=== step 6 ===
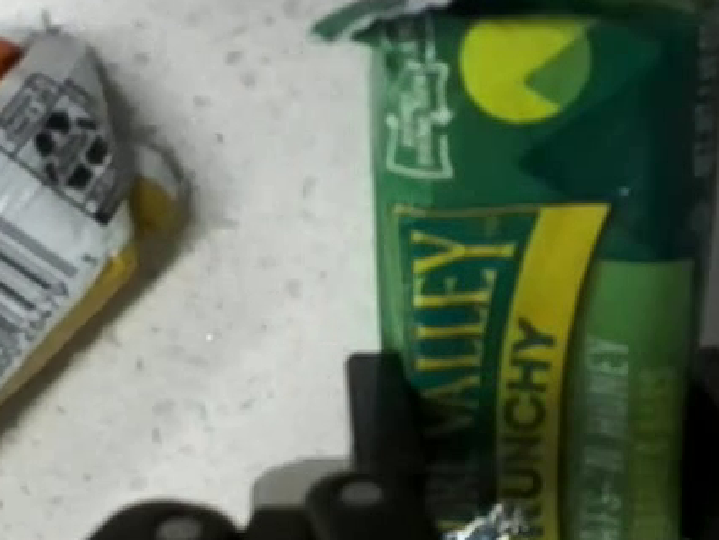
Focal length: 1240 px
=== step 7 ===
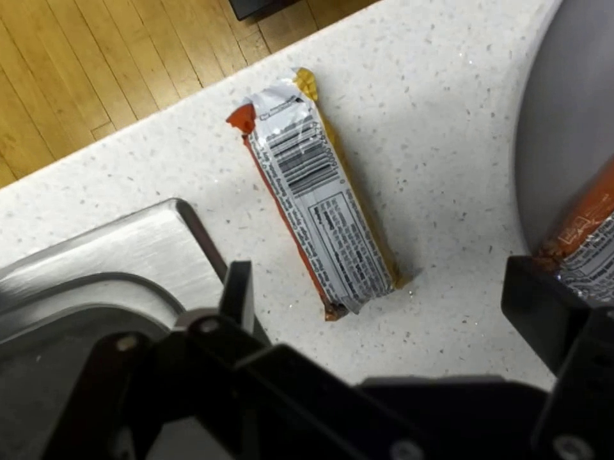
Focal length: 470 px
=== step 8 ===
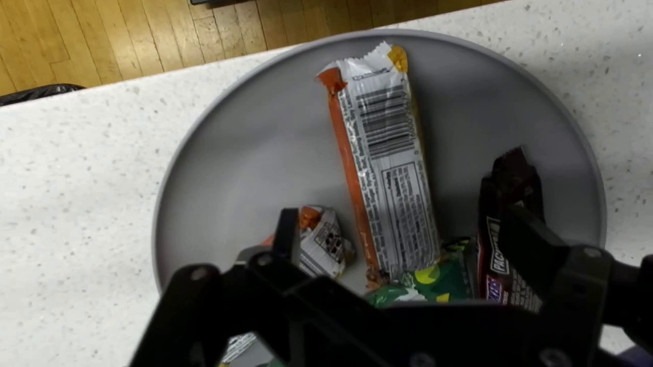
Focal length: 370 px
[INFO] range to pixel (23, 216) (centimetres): 22.3
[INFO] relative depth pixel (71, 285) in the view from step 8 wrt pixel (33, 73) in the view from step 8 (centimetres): -77.5
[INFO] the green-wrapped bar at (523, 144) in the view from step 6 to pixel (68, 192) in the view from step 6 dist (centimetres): 7.6
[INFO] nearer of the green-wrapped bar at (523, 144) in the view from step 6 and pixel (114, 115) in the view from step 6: green-wrapped bar at (523, 144) in the view from step 6
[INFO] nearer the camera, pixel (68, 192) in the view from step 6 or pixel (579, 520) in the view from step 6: pixel (579, 520) in the view from step 6
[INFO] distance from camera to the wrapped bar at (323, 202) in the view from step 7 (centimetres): 22.2
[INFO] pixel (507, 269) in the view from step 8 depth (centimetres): 20.5
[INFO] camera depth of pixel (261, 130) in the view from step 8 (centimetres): 20.4
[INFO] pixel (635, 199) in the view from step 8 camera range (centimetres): 22.9
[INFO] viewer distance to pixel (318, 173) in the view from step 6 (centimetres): 20.3
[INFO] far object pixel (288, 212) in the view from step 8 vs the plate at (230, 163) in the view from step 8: plate at (230, 163) in the view from step 8
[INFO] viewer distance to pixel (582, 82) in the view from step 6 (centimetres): 13.8
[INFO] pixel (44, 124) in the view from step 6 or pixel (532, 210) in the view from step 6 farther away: pixel (44, 124) in the view from step 6
